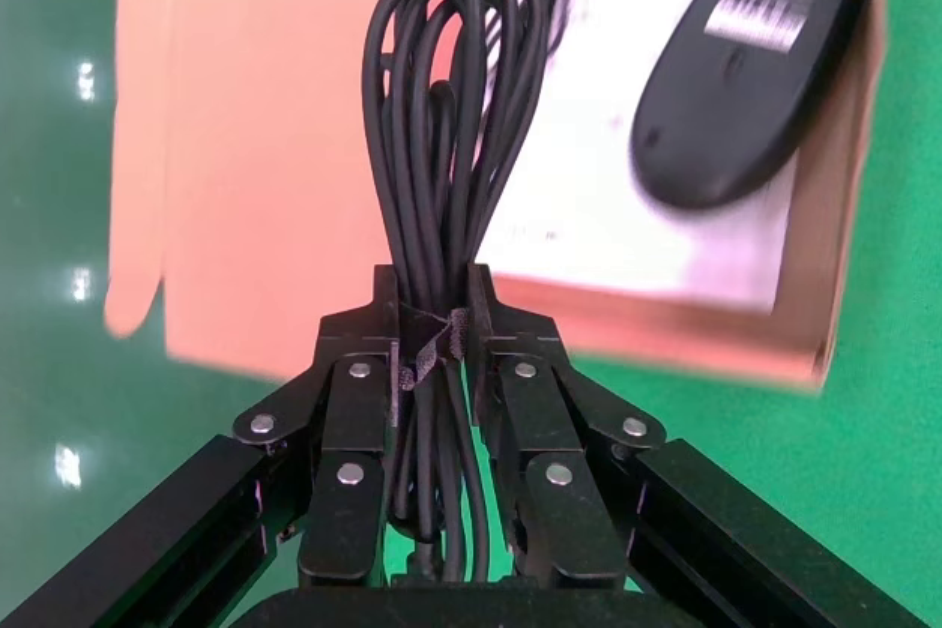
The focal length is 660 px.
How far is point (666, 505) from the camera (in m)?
0.097
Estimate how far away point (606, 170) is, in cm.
29.5
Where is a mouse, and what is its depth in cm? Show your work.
Location: (759, 41)
Endpoints: (671, 38), (812, 112)
Apparent size = √((812 - 671)² + (112 - 38)²) = 159 px
Real size ≈ 6.0 cm
Depth = focal length · real size / apparent size = 660 · 6.0 / 159 = 24.9 cm
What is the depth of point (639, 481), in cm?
10.2
